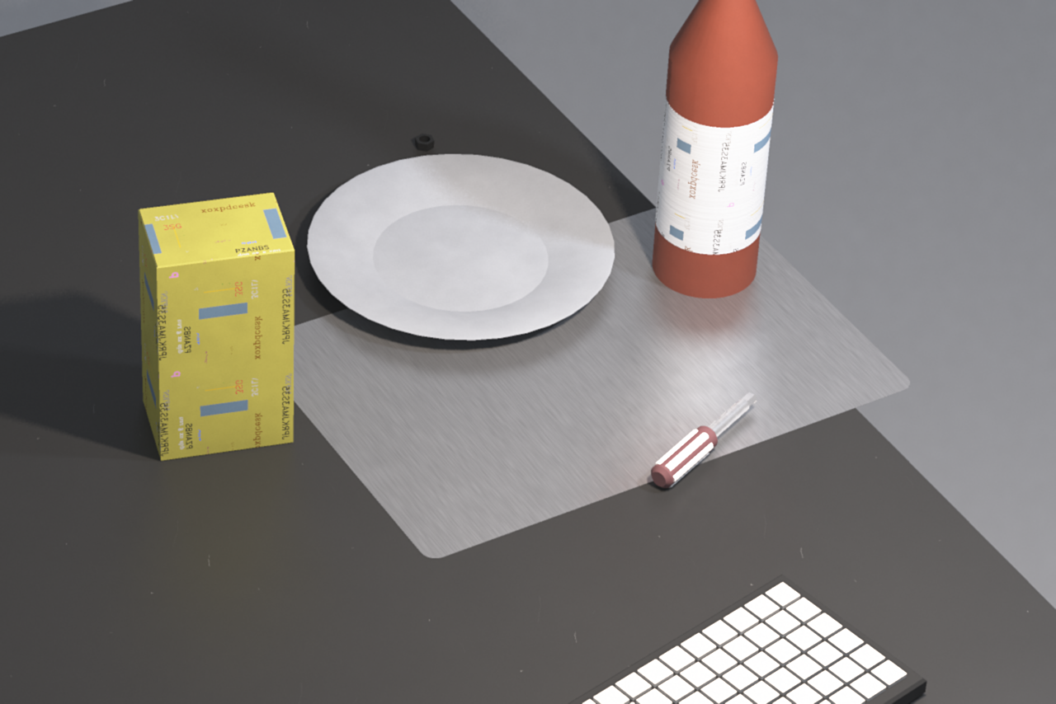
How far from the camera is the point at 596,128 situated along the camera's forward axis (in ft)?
13.07

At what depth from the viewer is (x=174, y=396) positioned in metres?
2.54

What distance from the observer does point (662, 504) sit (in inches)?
100.59

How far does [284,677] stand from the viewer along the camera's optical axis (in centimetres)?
240.9

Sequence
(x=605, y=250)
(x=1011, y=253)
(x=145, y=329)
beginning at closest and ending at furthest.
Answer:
(x=145, y=329)
(x=605, y=250)
(x=1011, y=253)

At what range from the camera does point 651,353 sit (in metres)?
2.68

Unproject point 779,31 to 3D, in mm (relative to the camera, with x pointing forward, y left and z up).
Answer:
(4139, -273, 348)

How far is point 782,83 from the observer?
13.327ft

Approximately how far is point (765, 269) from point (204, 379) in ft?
1.50

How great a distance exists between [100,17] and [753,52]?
2.008ft

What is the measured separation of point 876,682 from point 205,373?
0.49 metres

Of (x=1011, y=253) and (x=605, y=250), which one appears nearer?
(x=605, y=250)

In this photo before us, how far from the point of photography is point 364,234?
2.76 metres

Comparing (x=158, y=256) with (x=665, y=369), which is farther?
(x=665, y=369)

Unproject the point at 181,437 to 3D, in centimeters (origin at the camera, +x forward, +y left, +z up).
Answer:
(255.9, 23.2, -5.7)

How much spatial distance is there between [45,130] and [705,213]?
0.52 meters

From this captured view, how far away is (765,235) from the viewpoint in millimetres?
3850
